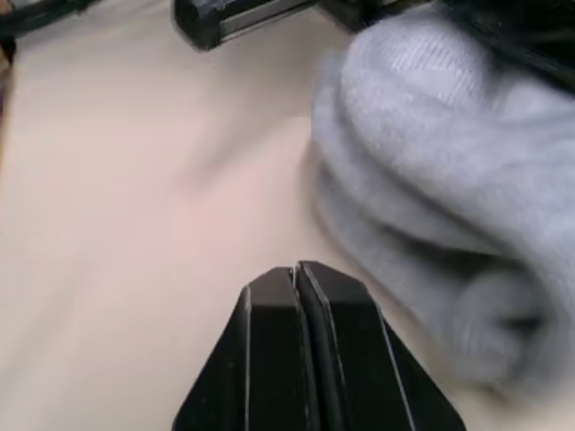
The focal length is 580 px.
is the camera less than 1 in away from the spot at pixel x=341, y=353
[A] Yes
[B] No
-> B
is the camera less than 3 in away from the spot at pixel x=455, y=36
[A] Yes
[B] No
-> B
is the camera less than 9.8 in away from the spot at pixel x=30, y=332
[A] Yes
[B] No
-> A
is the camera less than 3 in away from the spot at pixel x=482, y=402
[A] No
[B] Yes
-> A
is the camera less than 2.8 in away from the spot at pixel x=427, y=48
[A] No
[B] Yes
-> A
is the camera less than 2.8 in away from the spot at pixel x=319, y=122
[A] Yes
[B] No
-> B
